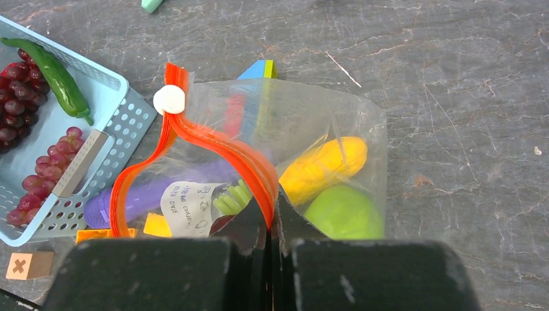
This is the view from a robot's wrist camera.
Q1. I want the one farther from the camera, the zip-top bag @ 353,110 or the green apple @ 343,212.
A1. I think the zip-top bag.

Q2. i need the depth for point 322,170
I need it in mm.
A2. That's 277mm.

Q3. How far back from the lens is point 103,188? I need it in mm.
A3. Roughly 353mm from the viewpoint.

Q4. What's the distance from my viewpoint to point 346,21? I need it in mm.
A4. Approximately 378mm.

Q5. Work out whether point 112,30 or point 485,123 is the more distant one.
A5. It would be point 112,30.

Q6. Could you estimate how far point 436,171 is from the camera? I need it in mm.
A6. Somewhere near 311mm.

